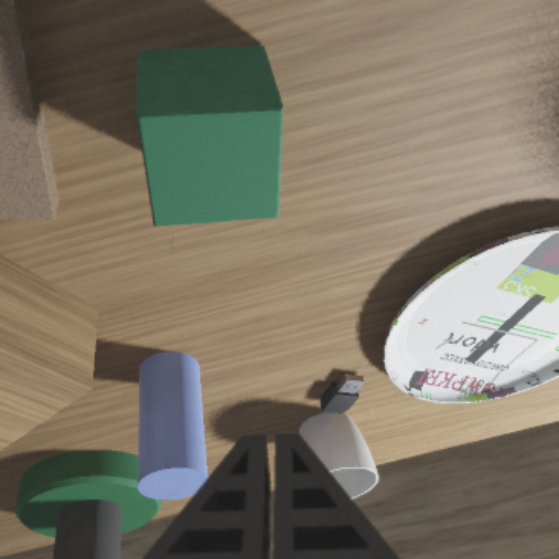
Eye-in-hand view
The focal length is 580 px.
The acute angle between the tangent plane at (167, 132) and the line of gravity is 90 degrees.
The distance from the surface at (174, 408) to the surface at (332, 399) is 10.3 cm.
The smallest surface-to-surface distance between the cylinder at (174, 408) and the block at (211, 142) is 11.9 cm.
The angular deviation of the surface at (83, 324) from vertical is 0 degrees.
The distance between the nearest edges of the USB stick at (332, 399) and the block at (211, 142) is 16.1 cm.
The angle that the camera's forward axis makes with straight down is 47 degrees.
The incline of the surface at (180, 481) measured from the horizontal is 0 degrees.
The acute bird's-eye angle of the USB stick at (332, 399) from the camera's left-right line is 67 degrees.
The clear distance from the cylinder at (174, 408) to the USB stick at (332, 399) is 8.0 cm.
